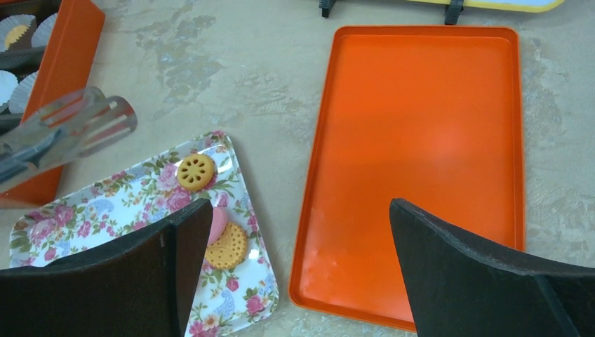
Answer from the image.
For the floral tray at pixel (238,295) versus the orange lid in the camera frame, the vertical direction is down.
The floral tray at pixel (238,295) sits, compared with the orange lid, to the left in the photo.
